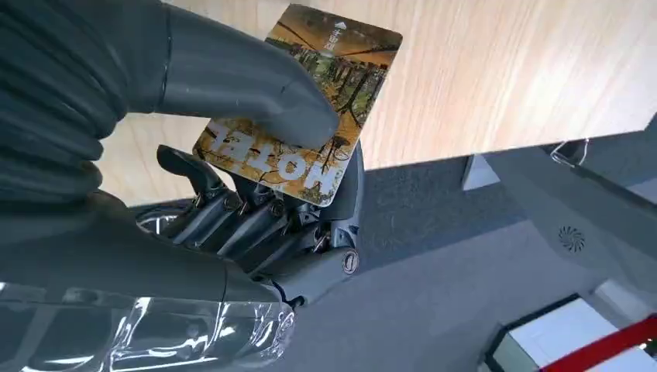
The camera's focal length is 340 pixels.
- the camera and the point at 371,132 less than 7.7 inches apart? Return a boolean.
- False
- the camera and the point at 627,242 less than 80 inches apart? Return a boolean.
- True
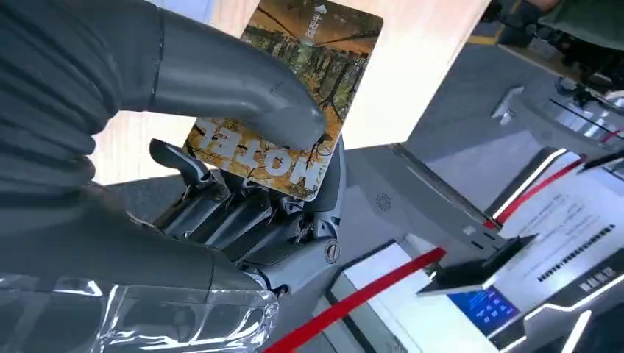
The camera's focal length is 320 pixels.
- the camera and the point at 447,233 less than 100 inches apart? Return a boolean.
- True
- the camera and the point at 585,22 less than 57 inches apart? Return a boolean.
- True
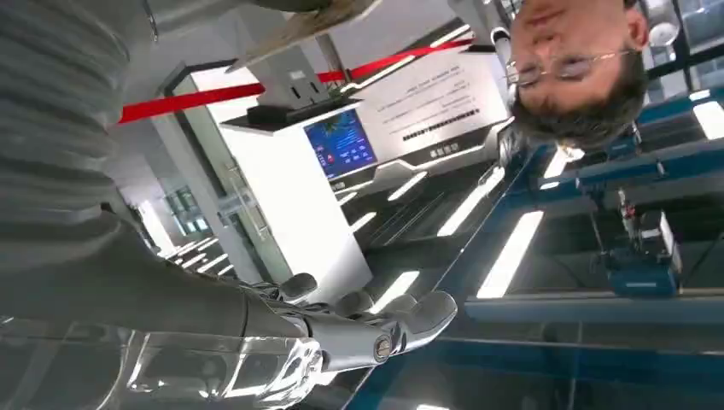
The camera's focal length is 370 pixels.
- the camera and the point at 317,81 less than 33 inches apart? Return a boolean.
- False
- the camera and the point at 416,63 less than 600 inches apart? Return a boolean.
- True
